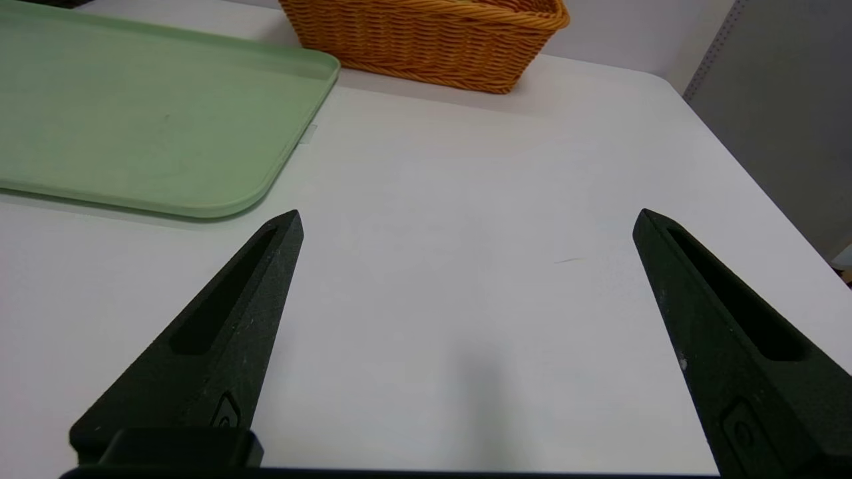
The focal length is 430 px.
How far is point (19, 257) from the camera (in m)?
0.215
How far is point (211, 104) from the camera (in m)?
0.346
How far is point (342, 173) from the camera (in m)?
0.308
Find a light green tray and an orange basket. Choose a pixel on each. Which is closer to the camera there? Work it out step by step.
Light green tray: at (158, 114), depth ≈ 32.4 cm
Orange basket: at (462, 44), depth ≈ 41.1 cm
Comparison: 32.4 < 41.1
Answer: light green tray
